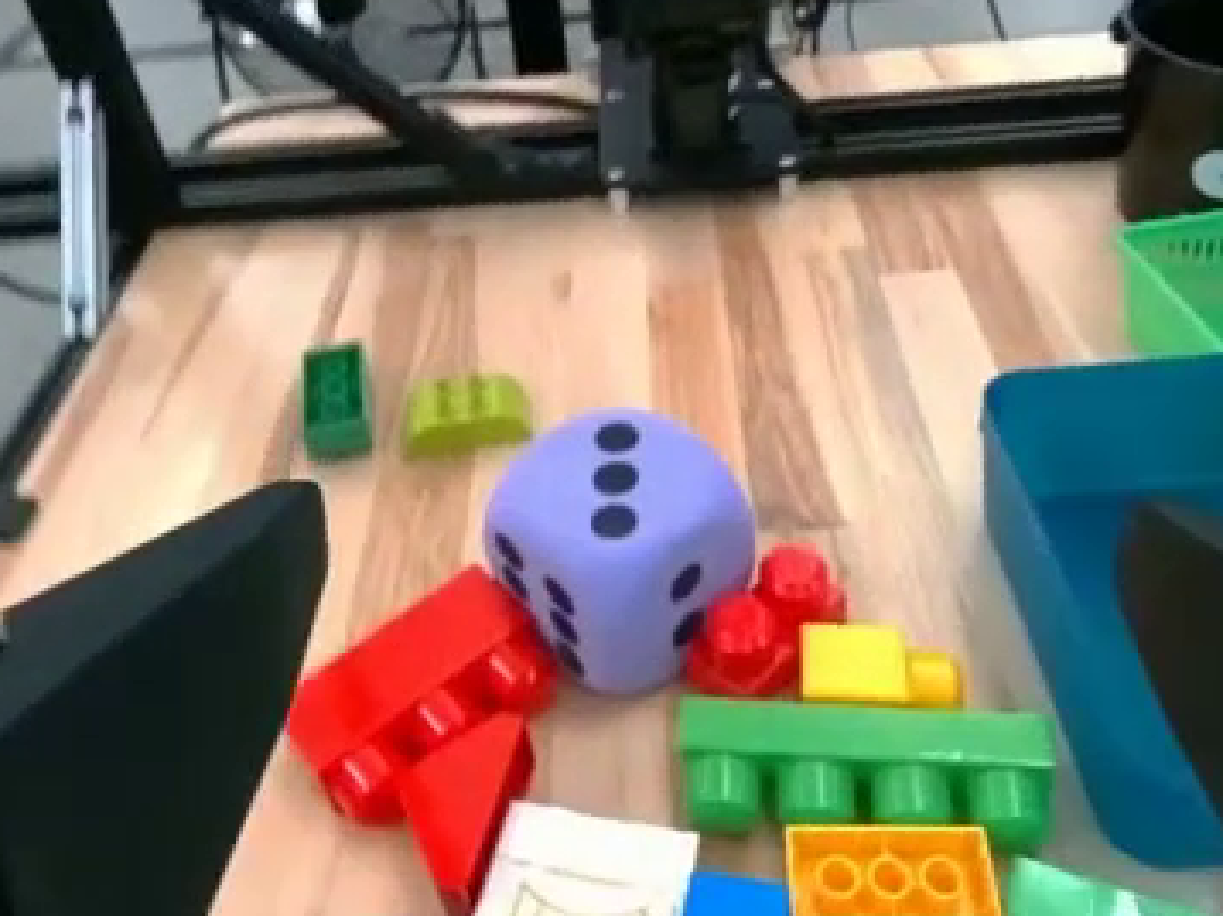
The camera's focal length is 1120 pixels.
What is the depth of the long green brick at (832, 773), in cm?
37.0
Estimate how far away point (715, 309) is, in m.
0.620
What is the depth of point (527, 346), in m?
0.606
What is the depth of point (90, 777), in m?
0.069
